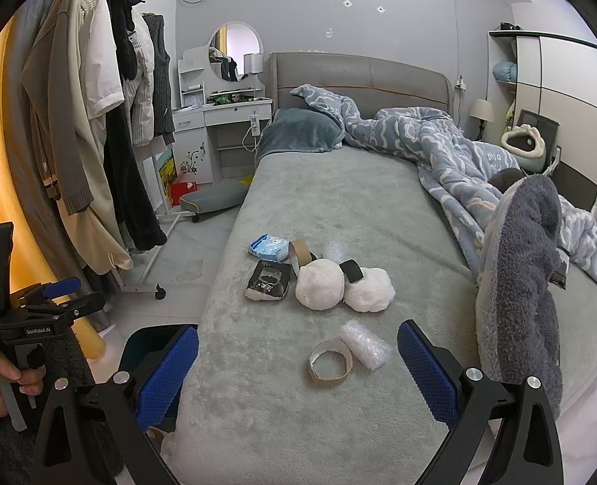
Judging from the image, how far is the dressing table at (222,134) from point (328,211)? Round it. Use a full sentence. If it isn't there, say "N/A".
distance from the dressing table at (222,134) to point (328,211) is roughly 160 centimetres

does the blue duvet at (439,158) sit further than 89 centimetres away from the lens
If it isn't there, say "N/A".
No

Point to the clothes rack, then give the depth in centimeters. If it isn't there, say "N/A".
(97,142), 50 centimetres

I'm trying to tell which is farther from the camera, point (327,330) or point (312,129). Use a full sentence.
Of point (327,330) and point (312,129), the more remote from the camera is point (312,129).

What is the direct line distance between point (337,304) and point (240,422)? Round it. Use a full sentence.
Taking depth into account, point (337,304) and point (240,422) are 20 centimetres apart.

Find the grey bed and give the pixel. If it isn't there, say "N/A".
(350,211)

